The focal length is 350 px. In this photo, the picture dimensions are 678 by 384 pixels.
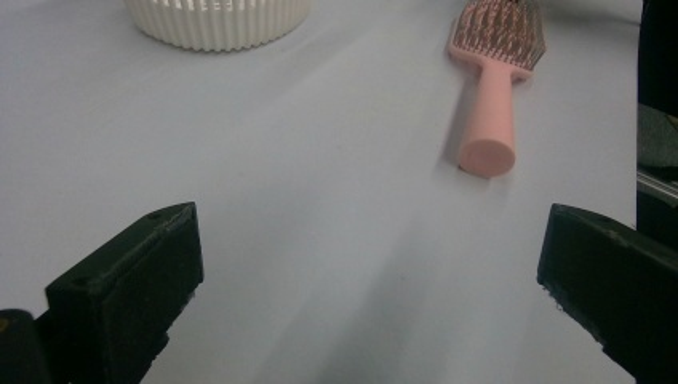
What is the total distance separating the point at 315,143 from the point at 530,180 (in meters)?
0.137

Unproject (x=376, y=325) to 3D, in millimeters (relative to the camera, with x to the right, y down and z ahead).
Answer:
(16, 58, 151)

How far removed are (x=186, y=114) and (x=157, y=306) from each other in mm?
170

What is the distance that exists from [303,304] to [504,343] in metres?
0.091

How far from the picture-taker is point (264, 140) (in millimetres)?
208

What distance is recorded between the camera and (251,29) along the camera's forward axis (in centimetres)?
24.1

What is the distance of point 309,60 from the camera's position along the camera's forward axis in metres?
0.265

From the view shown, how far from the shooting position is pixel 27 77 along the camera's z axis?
8.42 inches

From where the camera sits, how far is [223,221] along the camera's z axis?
0.172m

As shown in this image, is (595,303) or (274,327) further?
(274,327)

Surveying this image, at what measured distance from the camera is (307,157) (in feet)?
0.672

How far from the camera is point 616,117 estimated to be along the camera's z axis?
0.273 m

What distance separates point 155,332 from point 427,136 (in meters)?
0.198

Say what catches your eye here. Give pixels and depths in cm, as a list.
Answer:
- brush (496, 79): 25.3 cm

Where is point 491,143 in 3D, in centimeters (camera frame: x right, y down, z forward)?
(8.8, -2.8, 19.9)

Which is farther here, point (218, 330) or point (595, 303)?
point (218, 330)

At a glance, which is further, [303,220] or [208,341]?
[303,220]

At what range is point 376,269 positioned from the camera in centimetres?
16.7
